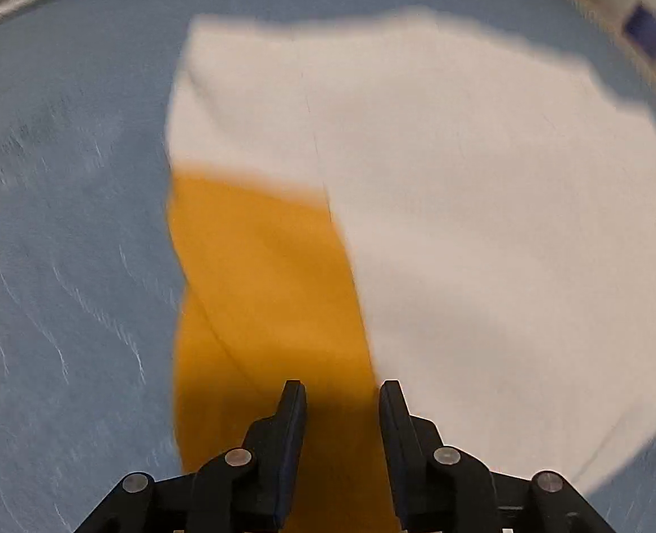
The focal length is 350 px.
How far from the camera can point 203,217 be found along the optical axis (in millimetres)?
155

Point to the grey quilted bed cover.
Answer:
(23,265)

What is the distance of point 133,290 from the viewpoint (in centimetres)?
15.5

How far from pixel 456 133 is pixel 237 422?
0.209m

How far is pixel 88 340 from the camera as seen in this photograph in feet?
0.464

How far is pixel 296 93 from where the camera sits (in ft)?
0.641

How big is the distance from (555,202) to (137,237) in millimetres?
262

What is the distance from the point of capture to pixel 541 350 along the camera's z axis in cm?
14.4

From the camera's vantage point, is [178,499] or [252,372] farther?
[252,372]

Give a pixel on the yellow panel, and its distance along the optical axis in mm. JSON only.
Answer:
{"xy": [265, 287], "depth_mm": 144}

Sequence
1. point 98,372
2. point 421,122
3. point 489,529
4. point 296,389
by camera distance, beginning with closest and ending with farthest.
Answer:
point 489,529 → point 296,389 → point 98,372 → point 421,122

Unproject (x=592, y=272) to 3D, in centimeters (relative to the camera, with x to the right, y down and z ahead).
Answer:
(17.6, 0.0, 18.4)

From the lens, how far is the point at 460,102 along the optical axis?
0.729 feet

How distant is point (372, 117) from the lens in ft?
0.641

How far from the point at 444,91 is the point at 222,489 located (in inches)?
10.40

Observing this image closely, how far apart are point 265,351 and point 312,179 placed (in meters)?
0.087

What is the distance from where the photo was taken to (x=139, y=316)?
151 mm

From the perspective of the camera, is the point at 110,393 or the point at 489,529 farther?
the point at 110,393

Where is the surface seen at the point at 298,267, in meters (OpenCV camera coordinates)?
(-0.013, 0.000, 0.149)
